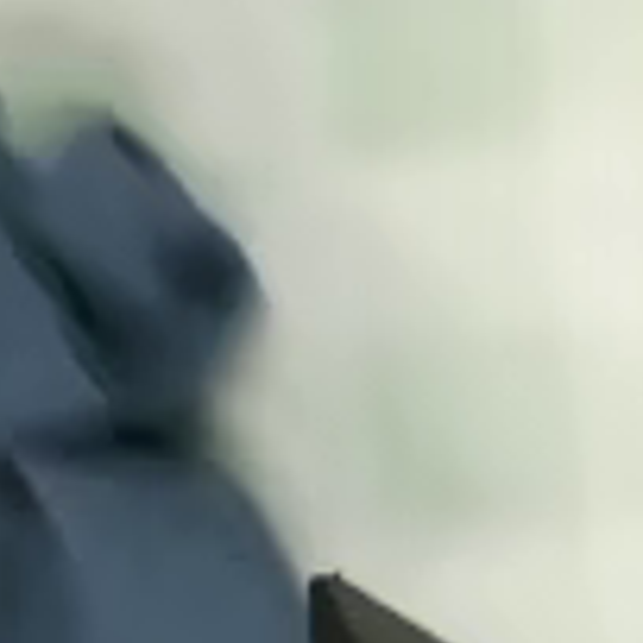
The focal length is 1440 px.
distance between the surface at (223, 576) and the surface at (204, 450)	1.1 inches
distance between the surface at (141, 53) and the surface at (9, 475)	4.1 inches
distance between the surface at (15, 116) and the surface at (104, 520)	3.7 inches
the surface at (204, 450) depth (from camera)	12.6 inches
